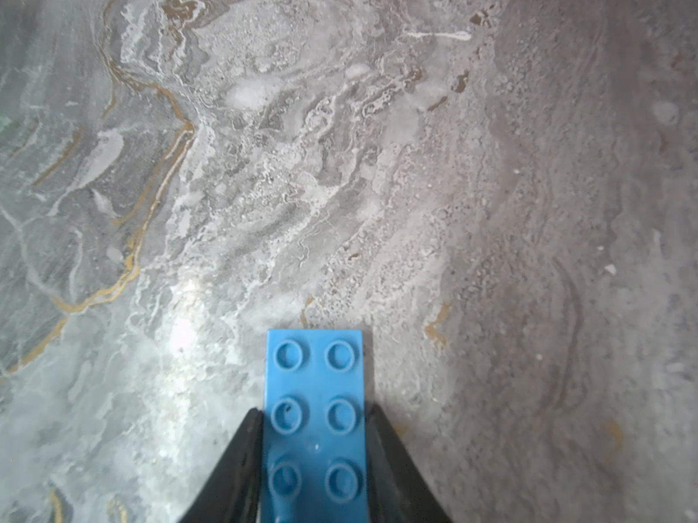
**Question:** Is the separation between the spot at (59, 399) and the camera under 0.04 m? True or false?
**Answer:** False.

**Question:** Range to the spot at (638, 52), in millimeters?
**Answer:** Its depth is about 141 mm.

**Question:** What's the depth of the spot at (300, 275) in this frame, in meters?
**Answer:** Roughly 0.109 m from the viewpoint.

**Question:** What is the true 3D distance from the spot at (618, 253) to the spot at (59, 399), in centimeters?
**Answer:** Just about 20.7 cm.

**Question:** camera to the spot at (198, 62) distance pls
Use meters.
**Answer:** I'd estimate 0.124 m.

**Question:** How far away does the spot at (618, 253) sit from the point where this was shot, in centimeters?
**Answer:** 12.0 cm.

